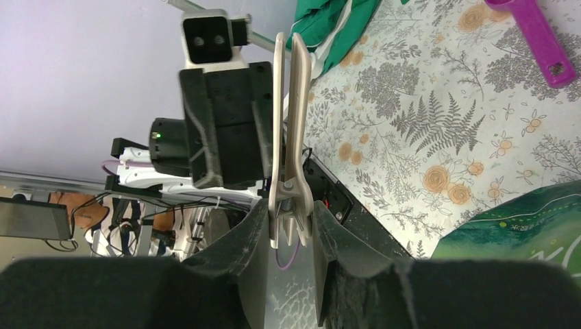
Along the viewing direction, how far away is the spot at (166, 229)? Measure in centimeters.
About 140.8 cm
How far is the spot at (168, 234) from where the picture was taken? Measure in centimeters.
About 142.1 cm
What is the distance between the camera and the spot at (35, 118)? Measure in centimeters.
About 64.5 cm
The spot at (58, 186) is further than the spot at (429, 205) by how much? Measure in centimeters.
About 29.3 cm
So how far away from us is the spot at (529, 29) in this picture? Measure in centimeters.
About 32.5 cm
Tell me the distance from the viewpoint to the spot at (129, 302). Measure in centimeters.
About 3.1 cm
